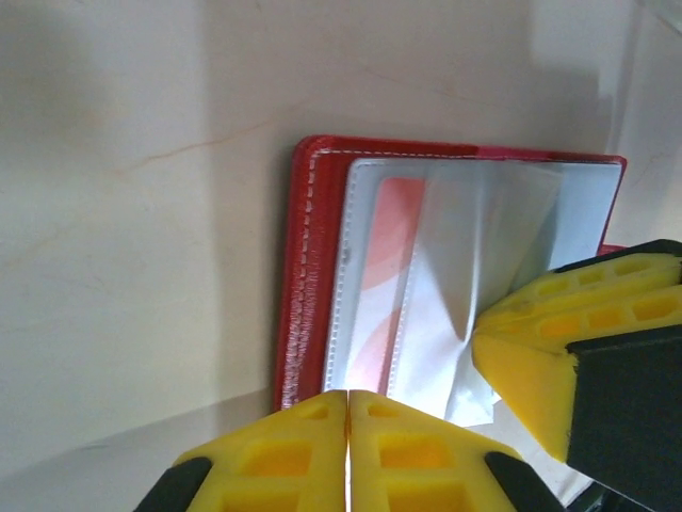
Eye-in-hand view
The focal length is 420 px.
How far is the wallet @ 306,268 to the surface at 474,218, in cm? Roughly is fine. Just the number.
6

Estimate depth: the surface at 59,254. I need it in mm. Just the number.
68

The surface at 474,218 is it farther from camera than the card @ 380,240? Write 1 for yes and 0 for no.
1

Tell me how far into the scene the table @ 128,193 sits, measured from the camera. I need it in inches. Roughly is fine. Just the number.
3

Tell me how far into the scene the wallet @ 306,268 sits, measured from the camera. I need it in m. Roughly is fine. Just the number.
0.09

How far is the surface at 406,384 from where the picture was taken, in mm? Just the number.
130

